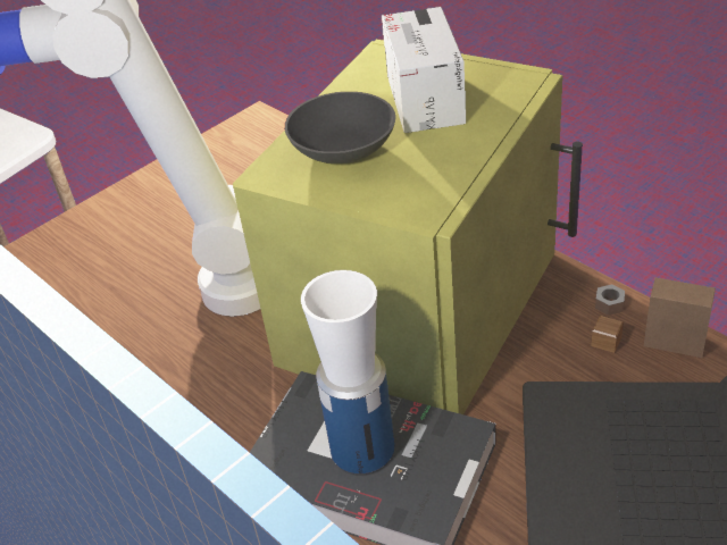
Operator: Figure out whether the box at pixel column 678, row 317 or the spot at column 693, row 116 is nearer the camera.
Robot: The box at pixel column 678, row 317.
Operator: Depth-wise, the spot at column 10, row 427 or the bowl at pixel column 340, row 126: which comes first?
Robot: The spot at column 10, row 427.
Operator: What's the depth to the book at pixel column 393, row 493?
Robot: 961 millimeters.
Operator: Give me the range from the camera to the spot at column 89, row 33.
Robot: 971 millimeters.
Operator: The spot at column 536, row 240: less than 660 millimeters from camera? True or false?
Robot: False.
Operator: depth of the spot at column 594, row 390
Robot: 1063 millimeters.
Operator: More than 500 millimeters between the camera and the spot at column 582, row 449? True or false?
Robot: True.
Operator: Depth estimate for the spot at column 273, row 296, please.
Robot: 1065 millimeters.
